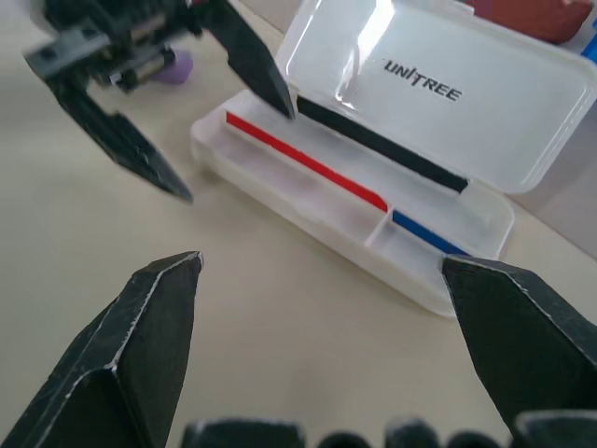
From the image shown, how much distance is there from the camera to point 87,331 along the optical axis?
62 millimetres

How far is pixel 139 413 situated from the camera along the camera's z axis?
0.061 m

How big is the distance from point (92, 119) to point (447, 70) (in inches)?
8.21

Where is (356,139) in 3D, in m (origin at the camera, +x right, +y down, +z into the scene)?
(0.043, -0.058, 0.252)

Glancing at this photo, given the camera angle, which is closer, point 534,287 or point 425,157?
point 534,287

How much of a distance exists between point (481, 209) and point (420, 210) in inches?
1.63

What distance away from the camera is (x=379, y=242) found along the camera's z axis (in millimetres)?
203

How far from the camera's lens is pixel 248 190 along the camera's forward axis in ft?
0.721

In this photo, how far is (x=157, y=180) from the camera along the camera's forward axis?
170 mm

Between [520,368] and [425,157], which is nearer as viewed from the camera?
[520,368]

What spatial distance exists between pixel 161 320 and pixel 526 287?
0.070 metres

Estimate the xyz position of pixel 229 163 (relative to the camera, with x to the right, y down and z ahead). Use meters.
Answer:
(-0.039, -0.036, 0.222)

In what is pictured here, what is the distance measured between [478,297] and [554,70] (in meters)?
0.203

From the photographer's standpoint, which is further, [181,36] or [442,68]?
[442,68]

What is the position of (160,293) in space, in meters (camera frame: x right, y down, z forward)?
(-0.026, 0.014, 0.073)

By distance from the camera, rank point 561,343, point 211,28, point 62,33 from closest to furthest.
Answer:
point 561,343
point 62,33
point 211,28

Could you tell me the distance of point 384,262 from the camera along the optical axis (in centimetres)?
19.2

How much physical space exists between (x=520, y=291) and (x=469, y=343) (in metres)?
0.024

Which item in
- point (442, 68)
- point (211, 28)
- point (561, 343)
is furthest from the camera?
point (442, 68)

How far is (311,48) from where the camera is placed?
26.4 centimetres

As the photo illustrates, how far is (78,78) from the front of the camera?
0.520 ft

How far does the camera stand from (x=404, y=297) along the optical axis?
193 millimetres

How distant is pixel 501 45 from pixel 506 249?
125 mm
